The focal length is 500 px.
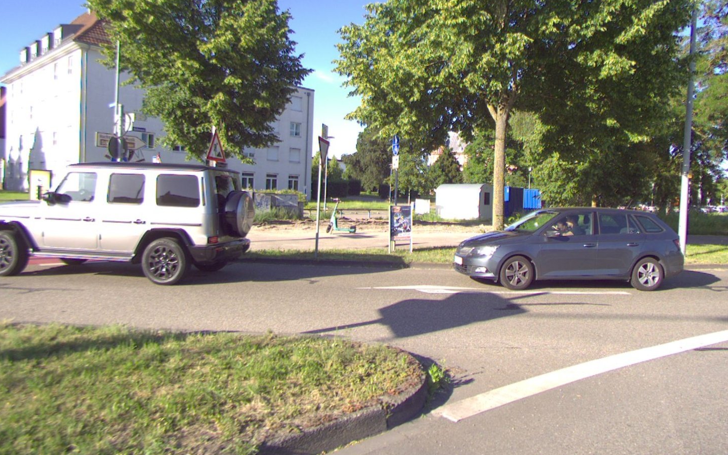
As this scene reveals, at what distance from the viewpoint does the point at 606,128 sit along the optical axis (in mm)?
13473

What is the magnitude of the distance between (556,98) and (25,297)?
1280 centimetres

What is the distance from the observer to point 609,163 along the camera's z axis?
26.1 metres

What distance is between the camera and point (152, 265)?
8240 mm

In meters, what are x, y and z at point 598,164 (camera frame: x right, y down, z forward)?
(11.55, -2.99, 24.19)

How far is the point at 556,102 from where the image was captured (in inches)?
621

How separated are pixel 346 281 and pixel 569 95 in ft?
31.0

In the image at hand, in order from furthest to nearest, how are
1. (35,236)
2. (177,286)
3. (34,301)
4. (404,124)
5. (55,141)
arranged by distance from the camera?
(55,141), (404,124), (35,236), (177,286), (34,301)

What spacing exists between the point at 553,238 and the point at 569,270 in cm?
60

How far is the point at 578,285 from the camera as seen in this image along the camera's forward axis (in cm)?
894

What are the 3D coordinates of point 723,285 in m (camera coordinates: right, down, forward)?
(6.83, 1.05, 9.39)

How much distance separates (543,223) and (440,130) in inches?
274

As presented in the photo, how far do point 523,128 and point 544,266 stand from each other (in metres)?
24.2

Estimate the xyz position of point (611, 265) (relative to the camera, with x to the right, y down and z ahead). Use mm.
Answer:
(4369, 639, 8770)

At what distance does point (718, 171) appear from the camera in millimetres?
31710

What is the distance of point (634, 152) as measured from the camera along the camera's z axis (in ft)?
75.0

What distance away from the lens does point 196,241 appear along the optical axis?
8.18 m

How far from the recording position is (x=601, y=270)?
28.8ft

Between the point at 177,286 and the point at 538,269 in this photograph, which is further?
the point at 538,269

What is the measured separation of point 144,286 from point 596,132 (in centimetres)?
1189

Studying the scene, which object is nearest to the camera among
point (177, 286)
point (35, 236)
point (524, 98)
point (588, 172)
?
point (177, 286)

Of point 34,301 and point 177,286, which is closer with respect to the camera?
point 34,301

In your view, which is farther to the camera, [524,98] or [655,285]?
[524,98]
